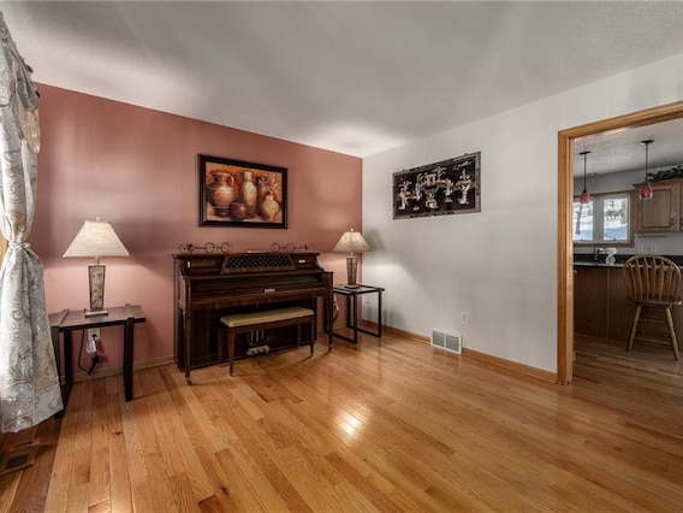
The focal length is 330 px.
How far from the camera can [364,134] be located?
3.67 m

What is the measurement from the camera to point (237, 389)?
103 inches

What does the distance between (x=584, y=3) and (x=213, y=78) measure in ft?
7.80

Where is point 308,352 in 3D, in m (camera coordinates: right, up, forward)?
(-0.34, -1.00, 3.46)

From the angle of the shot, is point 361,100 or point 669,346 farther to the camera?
point 669,346

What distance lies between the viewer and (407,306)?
3.98m

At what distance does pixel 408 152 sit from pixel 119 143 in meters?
2.92

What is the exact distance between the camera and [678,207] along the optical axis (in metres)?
4.59

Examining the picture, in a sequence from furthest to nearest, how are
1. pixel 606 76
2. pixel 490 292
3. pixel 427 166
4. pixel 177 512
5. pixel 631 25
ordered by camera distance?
pixel 427 166, pixel 490 292, pixel 606 76, pixel 631 25, pixel 177 512

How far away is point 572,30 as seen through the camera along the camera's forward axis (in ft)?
6.11

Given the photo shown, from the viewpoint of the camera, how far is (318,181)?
416 centimetres

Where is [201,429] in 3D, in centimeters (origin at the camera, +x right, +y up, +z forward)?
(-85, -105, 205)

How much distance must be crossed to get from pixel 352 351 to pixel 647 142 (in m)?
4.36

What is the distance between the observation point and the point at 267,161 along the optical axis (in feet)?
12.3

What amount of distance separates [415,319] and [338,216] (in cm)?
165

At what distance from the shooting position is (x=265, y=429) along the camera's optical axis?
2038 mm

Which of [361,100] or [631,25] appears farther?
[361,100]

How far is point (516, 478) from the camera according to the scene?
1563mm

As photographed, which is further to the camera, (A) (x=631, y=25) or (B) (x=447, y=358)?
(B) (x=447, y=358)

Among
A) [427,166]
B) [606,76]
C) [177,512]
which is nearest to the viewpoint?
[177,512]

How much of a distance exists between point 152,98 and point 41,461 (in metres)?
2.63

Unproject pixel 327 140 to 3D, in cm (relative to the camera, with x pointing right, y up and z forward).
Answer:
(-15, 137, 389)

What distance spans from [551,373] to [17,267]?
3667mm
